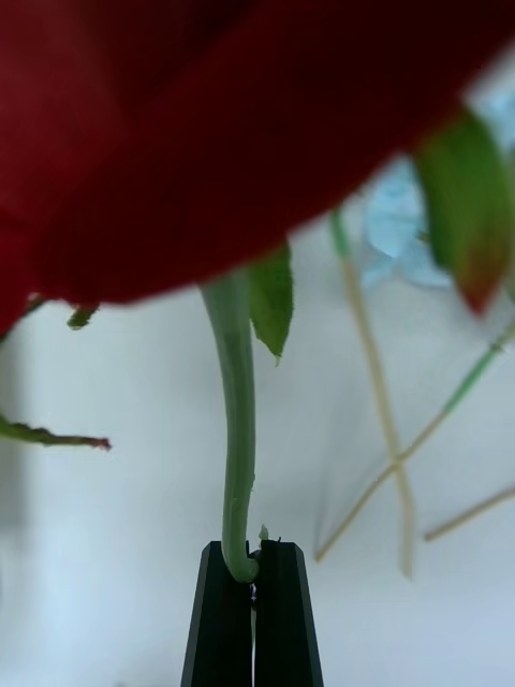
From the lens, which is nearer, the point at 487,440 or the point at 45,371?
the point at 45,371

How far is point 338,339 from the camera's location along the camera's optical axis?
23.0 centimetres

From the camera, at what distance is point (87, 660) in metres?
0.282

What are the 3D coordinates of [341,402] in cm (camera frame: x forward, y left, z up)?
(24.1, -4.9, -3.3)

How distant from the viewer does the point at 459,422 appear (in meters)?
0.252

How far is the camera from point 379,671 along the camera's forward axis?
0.308 m

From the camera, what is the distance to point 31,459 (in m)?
0.237

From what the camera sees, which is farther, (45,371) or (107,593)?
(107,593)

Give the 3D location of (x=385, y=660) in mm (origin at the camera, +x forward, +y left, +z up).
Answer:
(305, -96, -233)

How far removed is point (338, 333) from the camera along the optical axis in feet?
0.752

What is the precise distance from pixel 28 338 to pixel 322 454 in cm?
17.5

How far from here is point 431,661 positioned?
12.19 inches

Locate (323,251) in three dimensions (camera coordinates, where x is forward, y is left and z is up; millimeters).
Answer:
(216, -35, 47)

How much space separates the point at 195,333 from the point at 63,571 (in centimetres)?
17.6

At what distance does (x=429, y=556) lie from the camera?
0.280 meters

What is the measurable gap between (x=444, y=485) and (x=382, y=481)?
4.2 cm

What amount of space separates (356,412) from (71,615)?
226mm

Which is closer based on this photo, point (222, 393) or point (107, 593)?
point (222, 393)

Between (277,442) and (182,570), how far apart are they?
4.23 inches

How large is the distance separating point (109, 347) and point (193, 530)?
4.95 inches

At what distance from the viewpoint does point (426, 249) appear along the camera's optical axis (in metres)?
0.211
